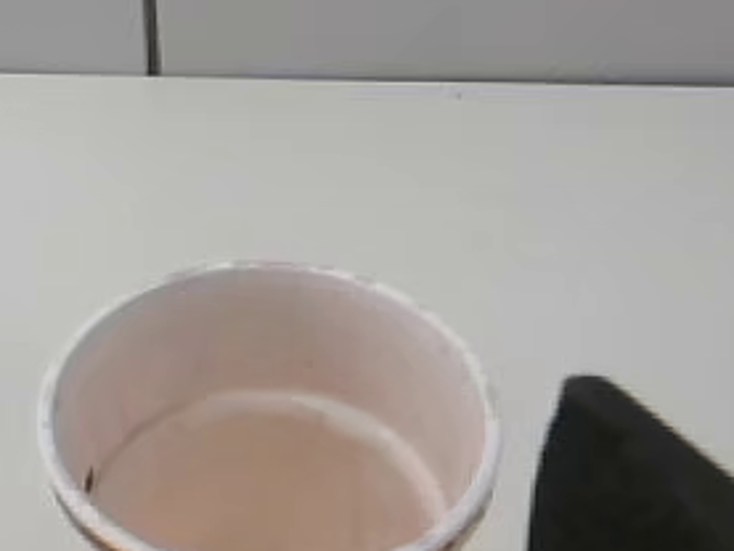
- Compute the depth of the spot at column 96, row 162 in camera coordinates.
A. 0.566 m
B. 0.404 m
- B
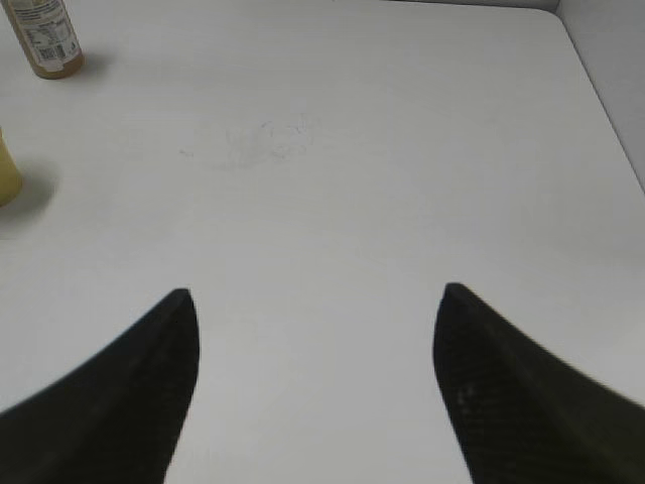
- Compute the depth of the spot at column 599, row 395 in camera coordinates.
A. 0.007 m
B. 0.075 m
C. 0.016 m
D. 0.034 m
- B
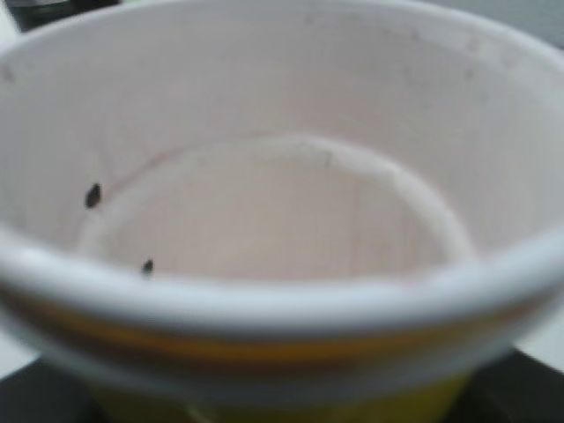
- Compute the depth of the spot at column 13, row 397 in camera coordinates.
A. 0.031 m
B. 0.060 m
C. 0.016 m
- B
